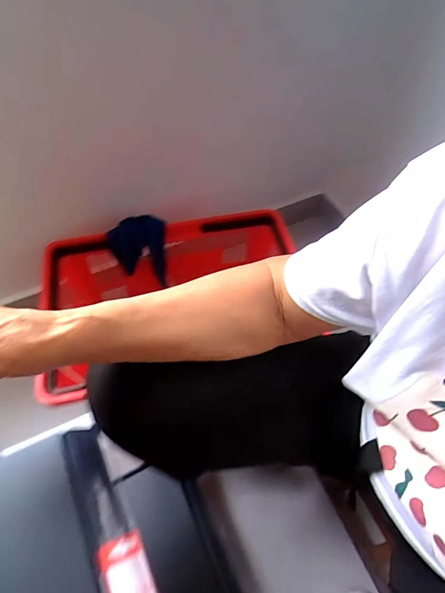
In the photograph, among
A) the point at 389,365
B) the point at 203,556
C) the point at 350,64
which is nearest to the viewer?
the point at 389,365

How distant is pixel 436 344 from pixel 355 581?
0.564m

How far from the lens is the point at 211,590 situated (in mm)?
553

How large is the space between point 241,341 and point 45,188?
51.4 cm

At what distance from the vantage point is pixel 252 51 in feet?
1.009

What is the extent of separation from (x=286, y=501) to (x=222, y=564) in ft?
0.486

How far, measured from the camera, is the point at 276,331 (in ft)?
1.198

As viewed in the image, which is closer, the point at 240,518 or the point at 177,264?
the point at 240,518

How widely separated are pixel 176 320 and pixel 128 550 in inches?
8.12

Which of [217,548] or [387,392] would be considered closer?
[387,392]

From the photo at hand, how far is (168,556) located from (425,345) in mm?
530

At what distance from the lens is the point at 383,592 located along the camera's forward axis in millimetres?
581

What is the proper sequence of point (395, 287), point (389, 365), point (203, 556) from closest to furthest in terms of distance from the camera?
point (395, 287), point (389, 365), point (203, 556)

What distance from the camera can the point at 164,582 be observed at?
53.3 centimetres

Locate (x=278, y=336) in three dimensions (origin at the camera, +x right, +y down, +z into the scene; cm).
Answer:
(5.9, 4.2, 37.1)

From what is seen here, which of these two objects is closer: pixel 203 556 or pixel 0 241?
pixel 203 556

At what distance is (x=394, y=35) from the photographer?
1.072 ft

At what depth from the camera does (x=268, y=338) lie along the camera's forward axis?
0.362 m

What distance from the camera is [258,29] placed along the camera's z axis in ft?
0.894

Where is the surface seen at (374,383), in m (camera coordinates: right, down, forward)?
(0.139, 0.080, 0.320)

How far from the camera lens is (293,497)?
25.19 inches

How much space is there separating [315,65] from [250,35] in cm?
7.9

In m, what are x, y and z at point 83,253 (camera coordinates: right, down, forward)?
(-0.274, -0.084, 0.686)
